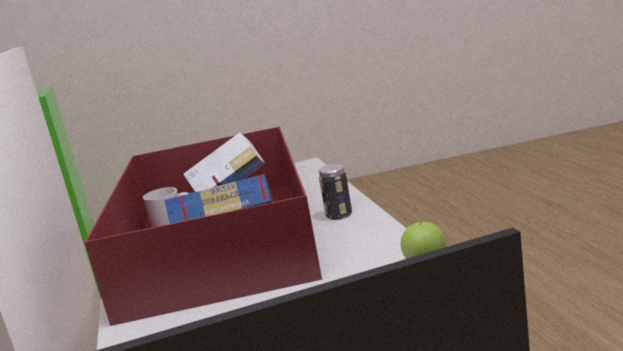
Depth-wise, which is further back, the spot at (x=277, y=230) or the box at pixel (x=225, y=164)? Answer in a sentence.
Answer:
That's the box at pixel (x=225, y=164).
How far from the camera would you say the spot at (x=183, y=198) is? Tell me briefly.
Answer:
Depth: 4.4 feet.
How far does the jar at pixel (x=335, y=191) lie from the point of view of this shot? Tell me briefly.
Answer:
Close to 4.7 feet.
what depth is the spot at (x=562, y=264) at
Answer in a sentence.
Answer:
The depth is 8.6 feet.
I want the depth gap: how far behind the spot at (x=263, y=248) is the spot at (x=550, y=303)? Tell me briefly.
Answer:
by 4.0 feet
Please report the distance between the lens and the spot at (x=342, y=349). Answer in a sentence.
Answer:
I'd say 2.9 feet.
